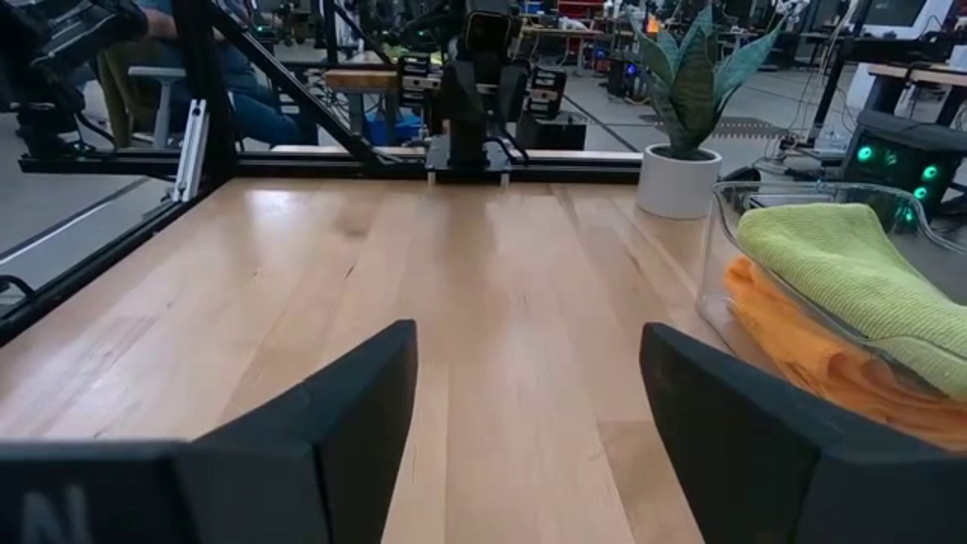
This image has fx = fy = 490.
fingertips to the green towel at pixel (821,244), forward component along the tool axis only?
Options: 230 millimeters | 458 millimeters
230 millimeters
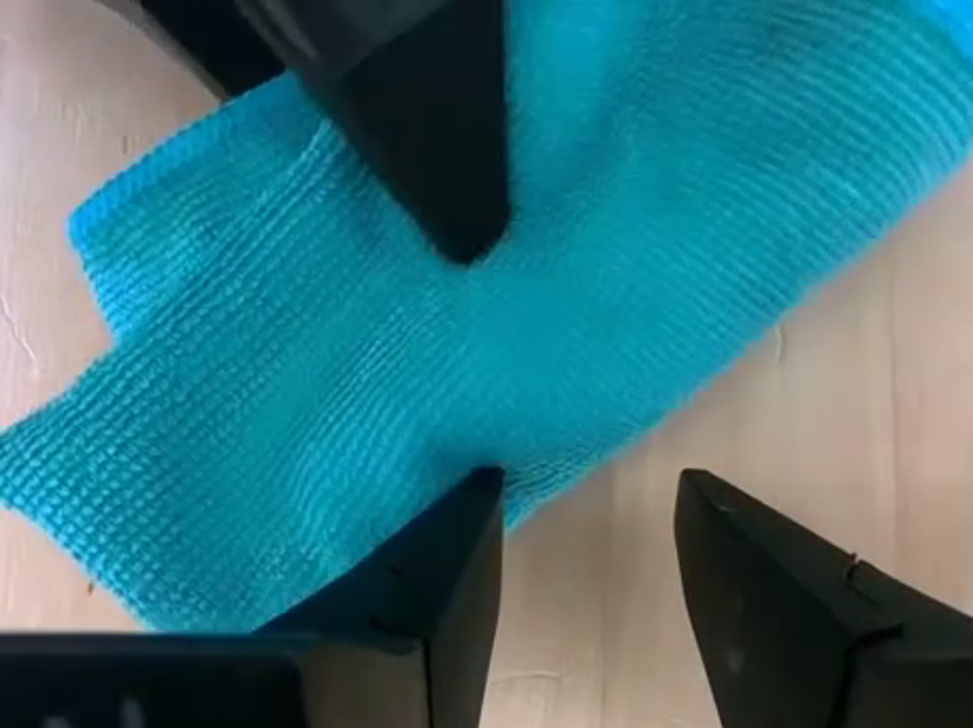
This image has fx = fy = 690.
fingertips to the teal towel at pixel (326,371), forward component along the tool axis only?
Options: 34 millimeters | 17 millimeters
17 millimeters
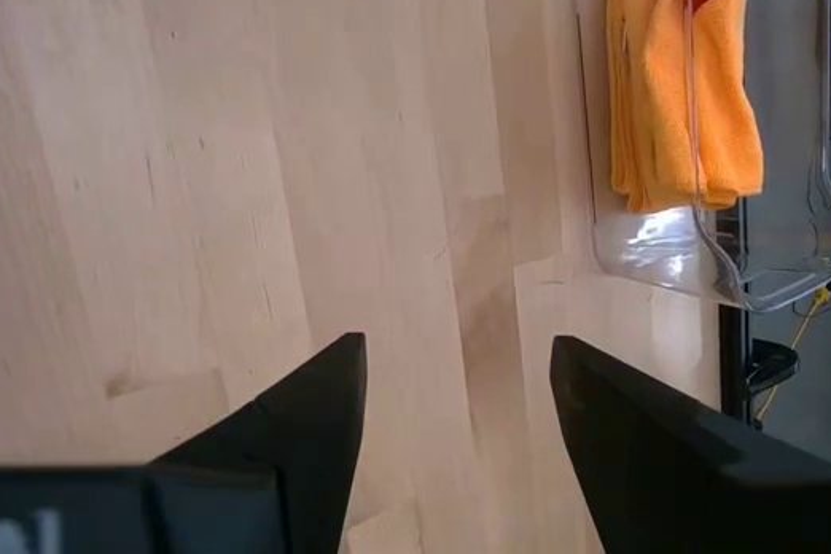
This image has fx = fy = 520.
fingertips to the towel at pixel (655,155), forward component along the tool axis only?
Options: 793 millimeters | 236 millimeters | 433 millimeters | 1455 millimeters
236 millimeters
